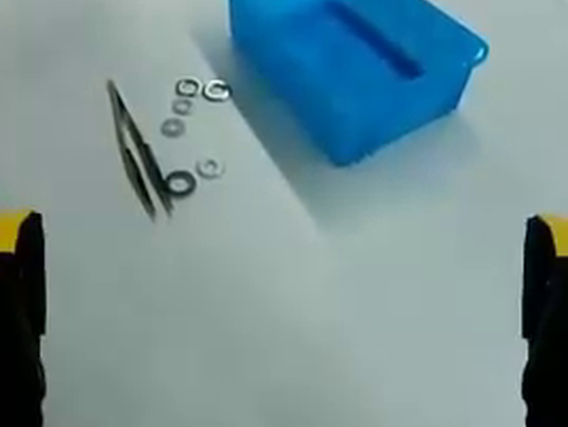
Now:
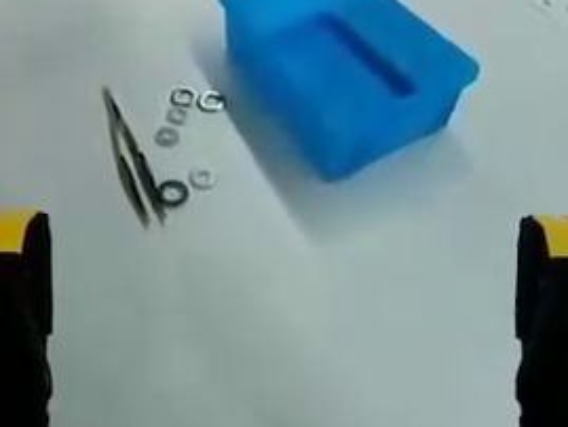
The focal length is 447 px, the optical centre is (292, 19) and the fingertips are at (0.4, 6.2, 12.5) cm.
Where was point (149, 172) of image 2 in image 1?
[155, 163]
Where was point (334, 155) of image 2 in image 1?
[344, 140]
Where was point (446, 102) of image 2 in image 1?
[456, 84]
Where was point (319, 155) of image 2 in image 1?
[328, 140]
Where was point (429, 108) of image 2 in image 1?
[438, 91]
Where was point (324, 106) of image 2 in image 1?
[331, 91]
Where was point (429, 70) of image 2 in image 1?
[437, 53]
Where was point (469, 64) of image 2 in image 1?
[478, 44]
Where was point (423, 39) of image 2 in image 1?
[430, 21]
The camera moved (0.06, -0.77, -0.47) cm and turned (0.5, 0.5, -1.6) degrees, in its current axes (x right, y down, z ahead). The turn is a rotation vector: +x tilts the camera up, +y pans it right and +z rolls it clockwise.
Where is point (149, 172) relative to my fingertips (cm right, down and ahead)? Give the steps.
Match in image 1: (155, 163)
Lens distortion: too large to triangulate
Estimated depth ≈ 25.0 cm
Right of the camera ≈ -8.7 cm
Down from the camera ≈ 9.3 cm
Offset = (right, down, depth) - fingertips = (-8.7, 9.3, 25.0) - (0.4, 6.2, 12.5) = (-9.1, 3.1, 12.5) cm
Between the fingers? no
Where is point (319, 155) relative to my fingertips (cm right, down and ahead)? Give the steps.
Match in image 1: (328, 140)
Lens distortion: too large to triangulate
Estimated depth ≈ 25.4 cm
Right of the camera ≈ 1.6 cm
Down from the camera ≈ 8.0 cm
Offset = (right, down, depth) - fingertips = (1.6, 8.0, 25.4) - (0.4, 6.2, 12.5) = (1.2, 1.8, 12.9) cm
Between the fingers? no
